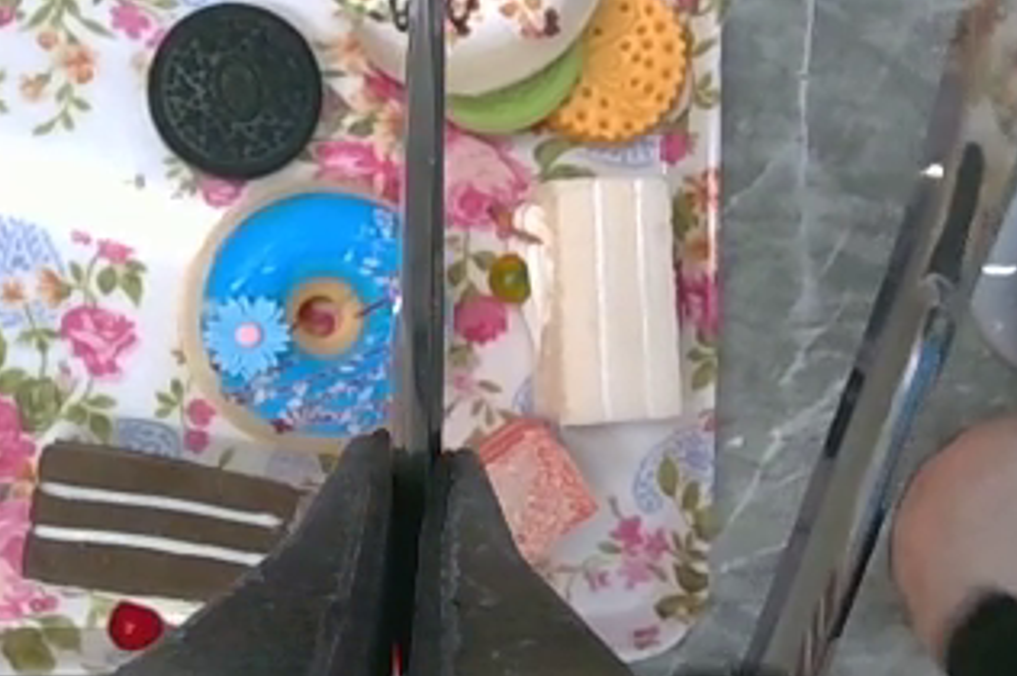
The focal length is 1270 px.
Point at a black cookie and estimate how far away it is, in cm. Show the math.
Location: (233, 72)
Opposite edges: (236, 4), (236, 178)
Span in pixels = 178 − 4 = 174 px
True span ≈ 4.6 cm
Depth = focal length × true span ÷ span in pixels = 1270 × 4.6 ÷ 174 = 33.6 cm
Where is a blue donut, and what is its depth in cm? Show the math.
Location: (333, 243)
Opposite edges: (288, 433), (301, 195)
Span in pixels = √((301 − 288)² + (433 − 195)²) = 238 px
True span ≈ 5.9 cm
Depth = focal length × true span ÷ span in pixels = 1270 × 5.9 ÷ 238 = 31.5 cm
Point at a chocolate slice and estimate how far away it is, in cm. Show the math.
Location: (146, 526)
Opposite edges: (150, 598), (173, 461)
Span in pixels = √((173 − 150)² + (598 − 461)²) = 139 px
True span ≈ 3.4 cm
Depth = focal length × true span ÷ span in pixels = 1270 × 3.4 ÷ 139 = 31.1 cm
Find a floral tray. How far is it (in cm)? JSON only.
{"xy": [62, 226], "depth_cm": 33.3}
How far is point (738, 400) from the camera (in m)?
0.373
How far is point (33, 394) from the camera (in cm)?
33.2
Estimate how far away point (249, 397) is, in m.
0.310
